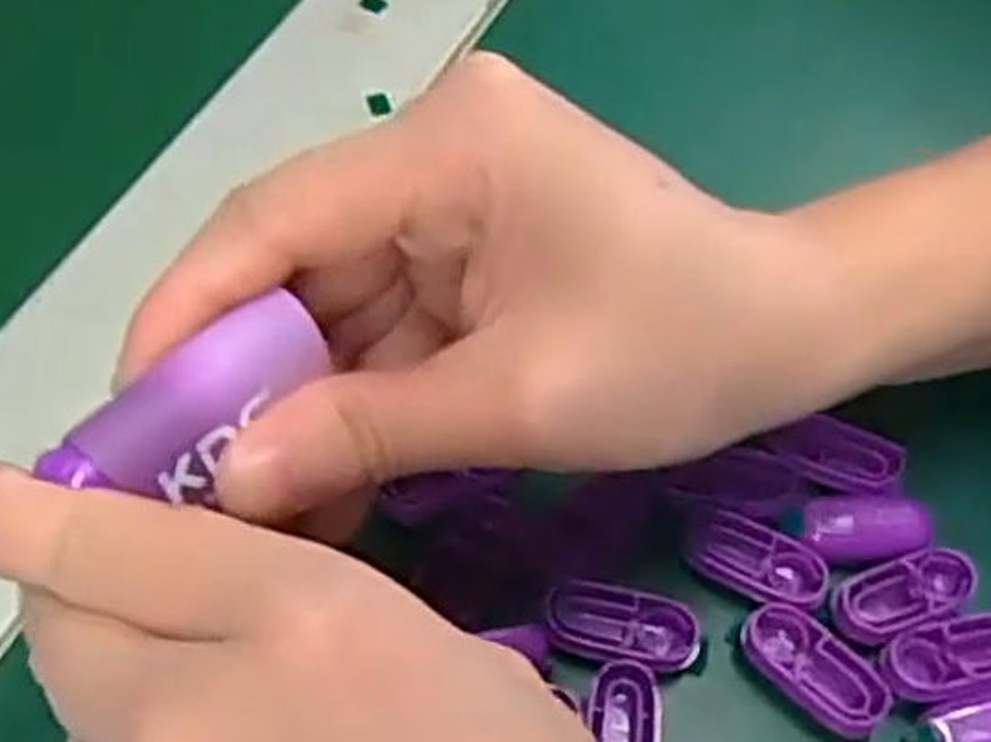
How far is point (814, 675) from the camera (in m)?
0.25
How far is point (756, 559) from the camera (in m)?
0.26
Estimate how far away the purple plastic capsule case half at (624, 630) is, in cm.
25.3
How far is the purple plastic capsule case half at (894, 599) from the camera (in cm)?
26.3
